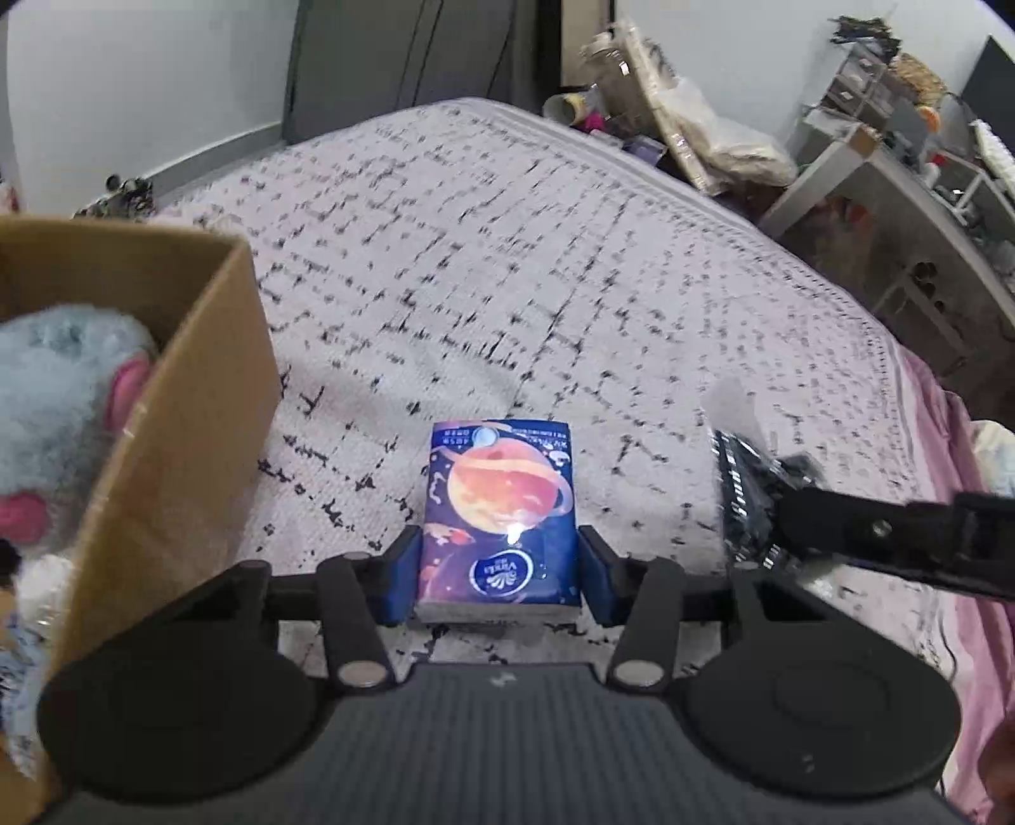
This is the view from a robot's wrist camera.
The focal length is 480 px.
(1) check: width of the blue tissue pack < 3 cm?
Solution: no
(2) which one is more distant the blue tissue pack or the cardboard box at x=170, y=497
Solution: Farther: the blue tissue pack
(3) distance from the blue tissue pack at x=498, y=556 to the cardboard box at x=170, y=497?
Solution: Close to 9.5 cm.
